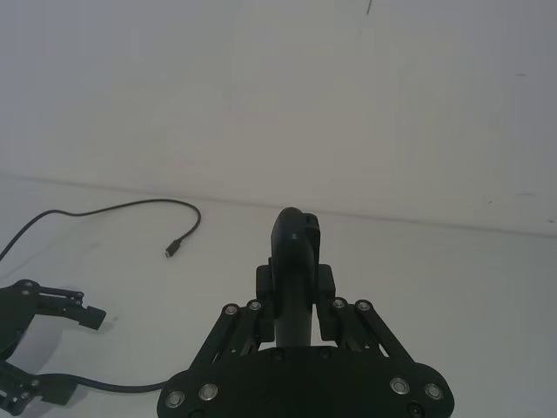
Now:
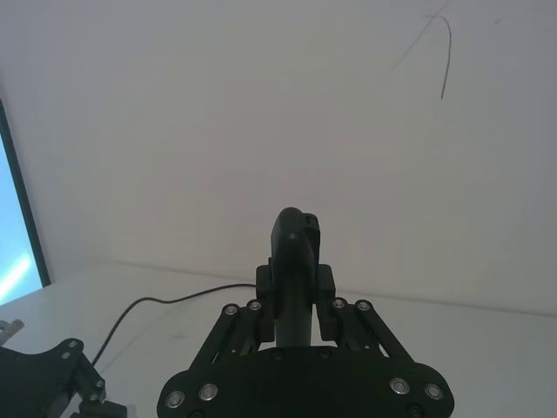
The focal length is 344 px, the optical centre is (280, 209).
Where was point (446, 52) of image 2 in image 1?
out of view
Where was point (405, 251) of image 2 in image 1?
[323, 169]
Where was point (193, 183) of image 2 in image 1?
[104, 86]
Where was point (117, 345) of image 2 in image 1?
[18, 257]
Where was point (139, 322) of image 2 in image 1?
[45, 235]
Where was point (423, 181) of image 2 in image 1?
[345, 100]
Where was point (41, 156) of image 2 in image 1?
out of view
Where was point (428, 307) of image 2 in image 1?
[339, 222]
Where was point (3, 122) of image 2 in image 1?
out of view
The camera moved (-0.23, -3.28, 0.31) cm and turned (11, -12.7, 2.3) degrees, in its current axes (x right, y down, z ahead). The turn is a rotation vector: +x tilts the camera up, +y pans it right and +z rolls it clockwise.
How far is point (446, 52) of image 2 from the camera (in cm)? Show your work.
Same point in image 1: out of view, so can't triangulate
Estimated depth ≈ 46.7 cm
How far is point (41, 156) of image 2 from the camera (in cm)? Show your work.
Same point in image 1: out of view, so can't triangulate
Estimated depth ≈ 83.2 cm
